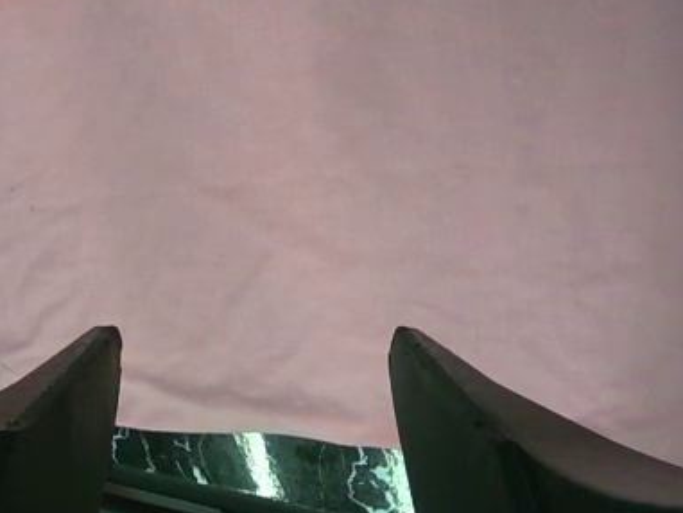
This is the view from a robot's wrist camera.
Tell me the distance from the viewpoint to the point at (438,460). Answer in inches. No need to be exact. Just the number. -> 5
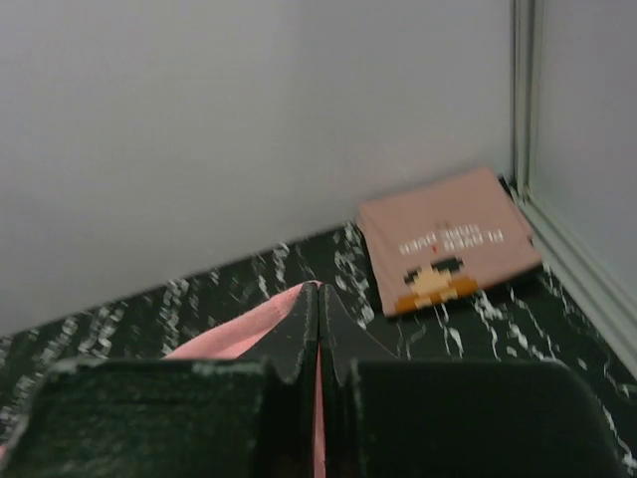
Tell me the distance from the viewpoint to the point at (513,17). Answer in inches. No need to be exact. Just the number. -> 20
